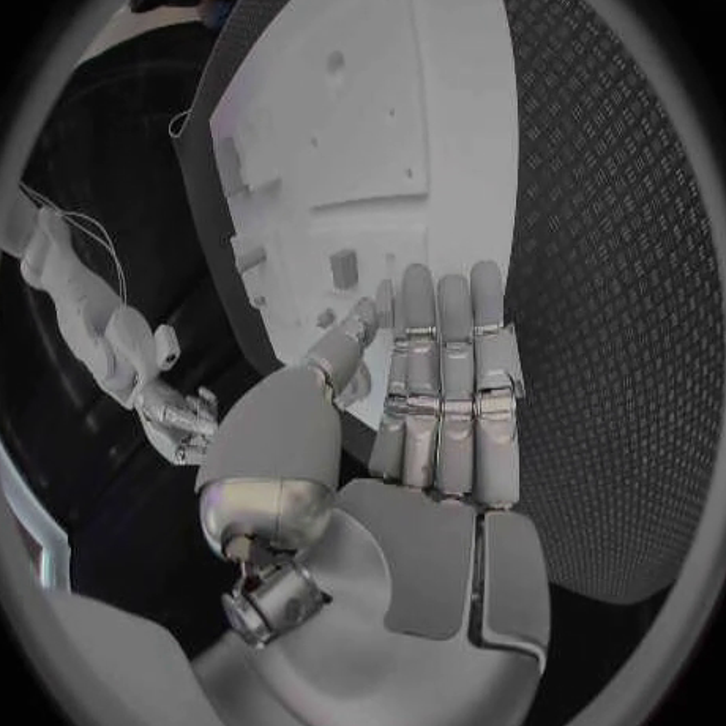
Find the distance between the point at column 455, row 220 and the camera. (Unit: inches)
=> 4 inches or so.
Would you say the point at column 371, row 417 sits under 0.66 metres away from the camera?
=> Yes.
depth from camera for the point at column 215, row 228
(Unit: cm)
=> I'd say 37 centimetres.
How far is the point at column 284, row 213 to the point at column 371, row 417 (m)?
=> Best guess: 0.23 metres.
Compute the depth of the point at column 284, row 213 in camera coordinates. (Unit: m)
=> The point at column 284, row 213 sits about 0.20 metres away.
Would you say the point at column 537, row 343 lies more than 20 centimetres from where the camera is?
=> No.
